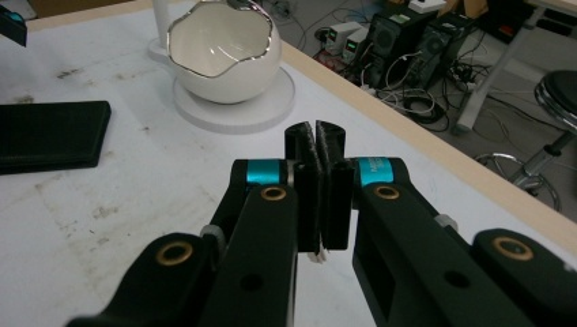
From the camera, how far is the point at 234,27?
0.386 metres

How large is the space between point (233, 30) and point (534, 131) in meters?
1.817

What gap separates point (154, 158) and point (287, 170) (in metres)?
0.281

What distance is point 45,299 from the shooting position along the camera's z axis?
227mm

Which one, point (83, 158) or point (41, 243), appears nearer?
point (41, 243)

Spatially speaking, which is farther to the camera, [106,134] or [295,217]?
[106,134]

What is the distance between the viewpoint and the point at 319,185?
88mm

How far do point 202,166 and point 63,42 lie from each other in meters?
0.344

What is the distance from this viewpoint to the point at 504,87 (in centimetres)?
183.4

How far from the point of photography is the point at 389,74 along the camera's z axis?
161.1 centimetres

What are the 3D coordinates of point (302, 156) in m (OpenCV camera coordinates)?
(0.005, -0.002, 0.095)

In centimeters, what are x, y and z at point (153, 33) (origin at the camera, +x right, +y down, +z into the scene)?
(-23.3, -22.3, 50.6)

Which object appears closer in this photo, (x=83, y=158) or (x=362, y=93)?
(x=83, y=158)

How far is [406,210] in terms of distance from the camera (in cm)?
6.9

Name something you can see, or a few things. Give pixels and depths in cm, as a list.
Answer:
- dark slab (52, 135): 31.1 cm

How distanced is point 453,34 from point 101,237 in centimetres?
167.9

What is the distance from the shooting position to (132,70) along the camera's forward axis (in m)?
0.432

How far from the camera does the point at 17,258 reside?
0.245m
